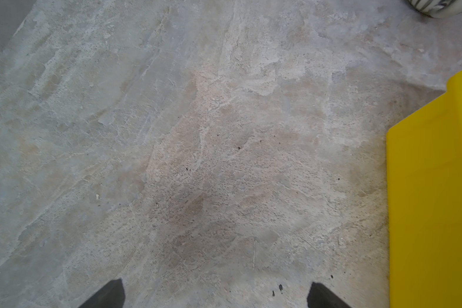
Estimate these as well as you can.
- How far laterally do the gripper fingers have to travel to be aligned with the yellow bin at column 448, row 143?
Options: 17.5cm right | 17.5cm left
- 17.5cm right
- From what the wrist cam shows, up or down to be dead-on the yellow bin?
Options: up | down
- up
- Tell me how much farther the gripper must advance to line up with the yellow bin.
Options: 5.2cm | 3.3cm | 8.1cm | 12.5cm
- 8.1cm
